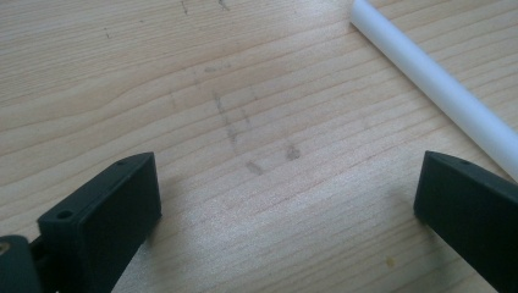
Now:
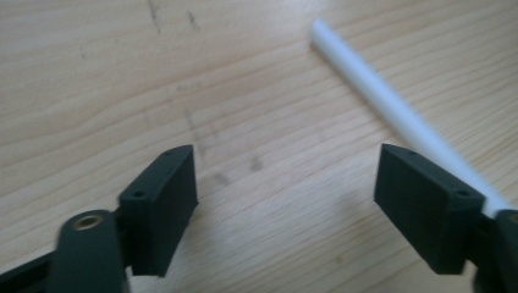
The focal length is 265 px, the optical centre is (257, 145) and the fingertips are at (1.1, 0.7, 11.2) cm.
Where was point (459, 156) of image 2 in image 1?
out of view
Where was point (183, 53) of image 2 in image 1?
[212, 33]
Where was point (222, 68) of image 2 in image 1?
[254, 50]
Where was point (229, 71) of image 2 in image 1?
[261, 52]
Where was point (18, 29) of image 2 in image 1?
[44, 9]
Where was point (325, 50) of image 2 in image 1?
[368, 30]
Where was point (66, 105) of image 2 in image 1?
[89, 86]
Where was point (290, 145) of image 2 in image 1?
[330, 133]
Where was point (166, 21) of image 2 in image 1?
[193, 1]
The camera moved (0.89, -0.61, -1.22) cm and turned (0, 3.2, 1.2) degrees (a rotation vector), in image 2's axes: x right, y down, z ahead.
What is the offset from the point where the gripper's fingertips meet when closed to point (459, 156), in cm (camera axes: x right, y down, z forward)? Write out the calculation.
In image 1: out of view, so can't triangulate
Depth: about 12.7 cm
Right of the camera = (x - centre x) * depth / focal length = (459 - 257) * 12.7 / 265 = 9.7 cm
Down from the camera = (y - centre y) * depth / focal length = (156 - 145) * 12.7 / 265 = 0.5 cm
From the fingertips = (right, down, depth) - fingertips = (9.7, 0.5, 12.7) - (1.1, 0.7, 11.2) = (8.6, -0.2, 1.5) cm
Between the fingers? no
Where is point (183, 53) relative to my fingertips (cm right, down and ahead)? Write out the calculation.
In image 1: (212, 33)
Lens distortion: small
With the camera's turn undone = (212, 33) rotated by (0, -3.2, -1.2) degrees = (194, 33)
Shift in y = 33 - 53 = -20 px
Pixels from centre = 33 - 145 = -112 px
Depth = (focal length * move down - pixels from centre * move ahead) / shift = (265 * (-0.61) - (-112) * (-1.22)) / (-20) = (-161.65 - 136.64) / (-20) = -298.29 / (-20) = 14.9 cm
Right of the camera = (x - centre x) * depth / focal length = (183 - 257) * 14.9 / 265 = -4.2 cm
Down from the camera = (y - centre y) * depth / focal length = (53 - 145) * 14.9 / 265 = -5.2 cm
From the fingertips = (right, down, depth) - fingertips = (-4.2, -5.2, 14.9) - (1.1, 0.7, 11.2) = (-5.3, -5.9, 3.7) cm
Between the fingers? no
